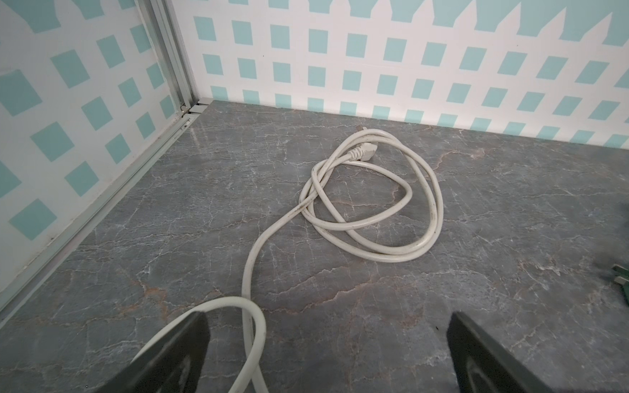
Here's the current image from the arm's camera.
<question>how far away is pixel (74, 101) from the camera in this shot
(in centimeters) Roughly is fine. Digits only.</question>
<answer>29</answer>
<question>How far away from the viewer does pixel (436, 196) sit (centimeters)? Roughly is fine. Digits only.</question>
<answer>26</answer>
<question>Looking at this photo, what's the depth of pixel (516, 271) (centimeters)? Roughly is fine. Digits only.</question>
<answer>22</answer>
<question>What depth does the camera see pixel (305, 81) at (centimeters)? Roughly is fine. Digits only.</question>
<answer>41</answer>
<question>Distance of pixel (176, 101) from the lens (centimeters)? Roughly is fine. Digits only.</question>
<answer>44</answer>
